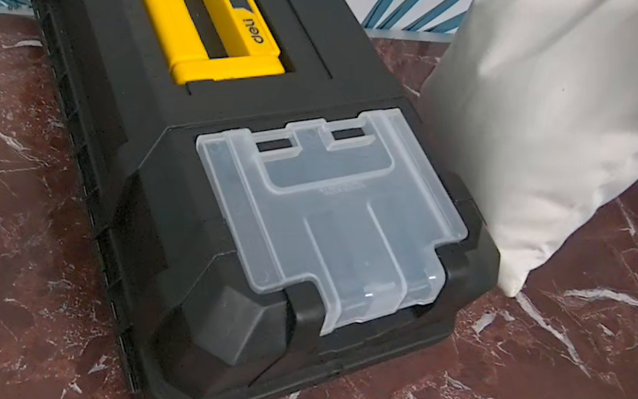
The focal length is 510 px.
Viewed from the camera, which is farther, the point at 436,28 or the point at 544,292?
the point at 436,28

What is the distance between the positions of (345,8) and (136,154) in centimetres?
18.6

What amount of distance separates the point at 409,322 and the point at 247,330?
0.347 ft

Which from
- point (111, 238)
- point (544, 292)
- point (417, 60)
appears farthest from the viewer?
point (417, 60)

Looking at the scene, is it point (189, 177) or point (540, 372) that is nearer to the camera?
point (189, 177)

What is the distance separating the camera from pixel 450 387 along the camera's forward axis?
1.581 feet

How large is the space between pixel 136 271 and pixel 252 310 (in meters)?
0.07

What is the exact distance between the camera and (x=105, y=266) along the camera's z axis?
28.4cm

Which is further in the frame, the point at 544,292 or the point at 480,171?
the point at 544,292

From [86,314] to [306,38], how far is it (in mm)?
242

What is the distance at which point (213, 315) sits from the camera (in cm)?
22.3

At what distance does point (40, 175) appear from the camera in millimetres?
395

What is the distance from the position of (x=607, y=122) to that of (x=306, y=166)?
17.6 centimetres

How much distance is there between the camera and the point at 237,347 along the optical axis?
0.738 feet

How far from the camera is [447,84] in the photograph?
15.09 inches

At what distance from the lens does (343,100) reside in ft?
1.04

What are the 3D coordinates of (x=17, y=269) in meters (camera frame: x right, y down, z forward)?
(-0.227, 0.052, 0.349)

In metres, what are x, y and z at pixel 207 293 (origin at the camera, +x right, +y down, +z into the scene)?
(-0.049, 0.039, 0.225)

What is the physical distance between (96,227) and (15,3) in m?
0.35

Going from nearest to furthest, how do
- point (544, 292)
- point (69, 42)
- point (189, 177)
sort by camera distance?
point (189, 177) < point (69, 42) < point (544, 292)

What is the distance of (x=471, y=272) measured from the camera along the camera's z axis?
0.30 meters

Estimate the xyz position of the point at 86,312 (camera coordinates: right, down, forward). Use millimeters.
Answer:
(-173, 81, 360)

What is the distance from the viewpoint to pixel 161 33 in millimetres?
287
